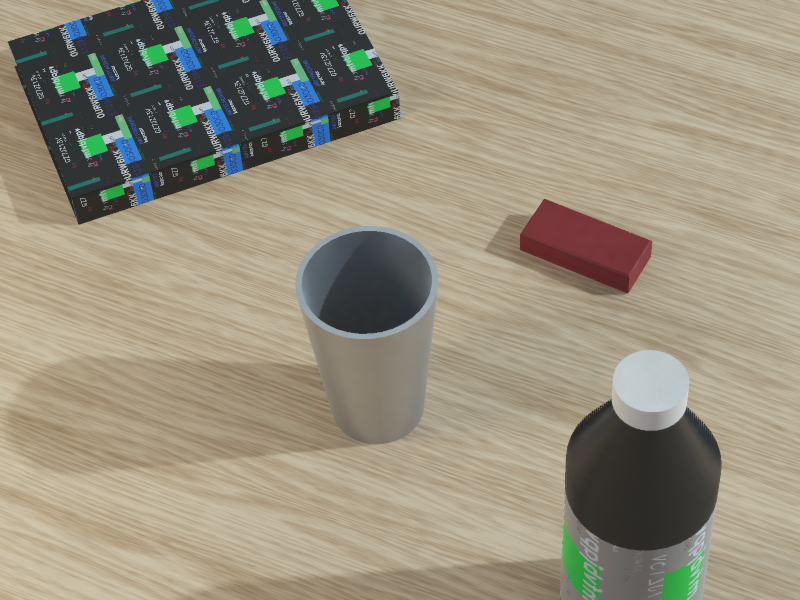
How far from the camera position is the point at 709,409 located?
102.8 cm

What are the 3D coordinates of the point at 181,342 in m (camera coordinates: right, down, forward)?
(-0.114, 0.022, 1.068)

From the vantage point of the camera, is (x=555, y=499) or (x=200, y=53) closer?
(x=555, y=499)

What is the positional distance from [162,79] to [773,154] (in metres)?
0.343

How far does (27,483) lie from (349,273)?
193 mm

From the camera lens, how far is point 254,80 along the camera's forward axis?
115.0cm

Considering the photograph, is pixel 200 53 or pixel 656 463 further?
pixel 200 53

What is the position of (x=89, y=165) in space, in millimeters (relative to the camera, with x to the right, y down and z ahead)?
(-169, -73, 1117)

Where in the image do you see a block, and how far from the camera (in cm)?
(586,245), 107.6 cm

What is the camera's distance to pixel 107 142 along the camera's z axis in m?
1.126

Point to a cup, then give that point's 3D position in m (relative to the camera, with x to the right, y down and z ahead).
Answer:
(369, 301), at (-0.015, 0.001, 1.011)

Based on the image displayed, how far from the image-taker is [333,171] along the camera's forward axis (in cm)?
113.5

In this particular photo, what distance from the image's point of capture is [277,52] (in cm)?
116.3

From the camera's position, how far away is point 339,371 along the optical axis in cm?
97.0

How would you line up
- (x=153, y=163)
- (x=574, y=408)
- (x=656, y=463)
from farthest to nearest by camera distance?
1. (x=153, y=163)
2. (x=574, y=408)
3. (x=656, y=463)

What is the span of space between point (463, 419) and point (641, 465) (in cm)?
21.7

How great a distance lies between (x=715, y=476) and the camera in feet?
2.774

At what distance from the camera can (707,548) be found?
88.5 centimetres

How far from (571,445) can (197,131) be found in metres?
0.362
